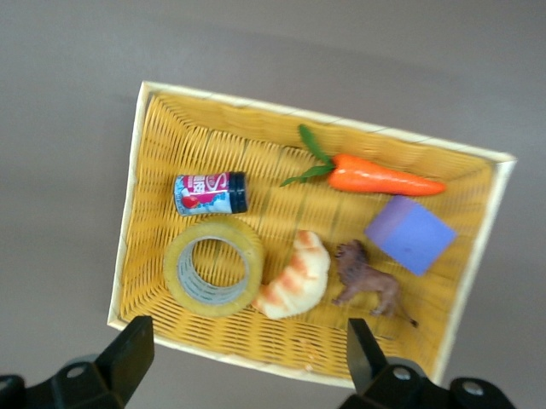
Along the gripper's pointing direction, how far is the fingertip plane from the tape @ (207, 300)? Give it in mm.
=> 213 mm
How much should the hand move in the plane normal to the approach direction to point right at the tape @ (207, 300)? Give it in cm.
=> left by 6.6 cm, then down by 7.6 cm
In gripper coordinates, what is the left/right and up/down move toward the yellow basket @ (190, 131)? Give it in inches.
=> left by 3.4 in, then up by 4.8 in
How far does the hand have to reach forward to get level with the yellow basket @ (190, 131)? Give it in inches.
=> 9.7 in
